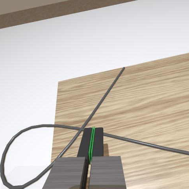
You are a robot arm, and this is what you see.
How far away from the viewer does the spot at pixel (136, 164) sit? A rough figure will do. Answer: about 16 cm
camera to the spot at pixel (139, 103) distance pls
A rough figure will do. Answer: about 21 cm
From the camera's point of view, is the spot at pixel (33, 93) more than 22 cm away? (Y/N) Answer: Y
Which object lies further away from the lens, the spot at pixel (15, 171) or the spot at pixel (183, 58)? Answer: the spot at pixel (183, 58)
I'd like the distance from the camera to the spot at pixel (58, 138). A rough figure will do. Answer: about 20 cm
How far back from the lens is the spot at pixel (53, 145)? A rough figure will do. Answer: about 20 cm
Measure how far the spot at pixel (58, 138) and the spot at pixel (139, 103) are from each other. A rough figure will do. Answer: about 13 cm
